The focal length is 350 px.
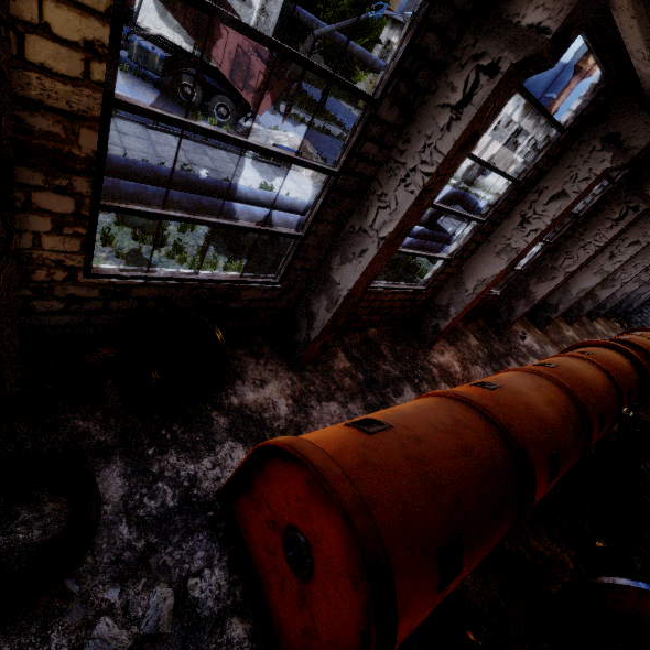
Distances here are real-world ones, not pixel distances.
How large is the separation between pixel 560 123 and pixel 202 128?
6.45 m

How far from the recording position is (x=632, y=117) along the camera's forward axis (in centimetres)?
648

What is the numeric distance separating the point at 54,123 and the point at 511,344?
1399 centimetres

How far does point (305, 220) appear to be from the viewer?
5.36 meters

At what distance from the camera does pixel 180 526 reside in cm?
426

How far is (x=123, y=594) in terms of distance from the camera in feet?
11.8

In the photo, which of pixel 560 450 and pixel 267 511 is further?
pixel 560 450

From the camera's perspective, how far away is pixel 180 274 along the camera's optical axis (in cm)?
489

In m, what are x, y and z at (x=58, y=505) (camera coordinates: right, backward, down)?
(-2.88, -3.76, 1.94)

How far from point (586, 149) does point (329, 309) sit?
237 inches

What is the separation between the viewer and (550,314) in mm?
15552

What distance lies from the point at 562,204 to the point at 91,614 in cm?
968

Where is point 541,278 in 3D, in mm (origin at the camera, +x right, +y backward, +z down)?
(7101, -11799, -1548)

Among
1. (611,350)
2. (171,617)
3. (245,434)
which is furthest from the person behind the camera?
(611,350)

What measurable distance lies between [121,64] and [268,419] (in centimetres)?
1678

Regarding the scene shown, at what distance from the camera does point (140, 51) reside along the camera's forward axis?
44.2 ft

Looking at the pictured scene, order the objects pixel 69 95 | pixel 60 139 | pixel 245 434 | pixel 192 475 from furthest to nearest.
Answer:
pixel 245 434 > pixel 192 475 > pixel 60 139 > pixel 69 95

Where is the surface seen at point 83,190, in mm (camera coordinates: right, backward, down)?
(-2401, -3391, -1339)

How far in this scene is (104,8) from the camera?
253 centimetres

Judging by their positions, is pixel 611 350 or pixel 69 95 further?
pixel 611 350

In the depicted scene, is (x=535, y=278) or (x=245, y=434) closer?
(x=245, y=434)

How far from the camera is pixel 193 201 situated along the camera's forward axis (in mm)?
7631

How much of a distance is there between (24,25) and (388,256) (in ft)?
14.8
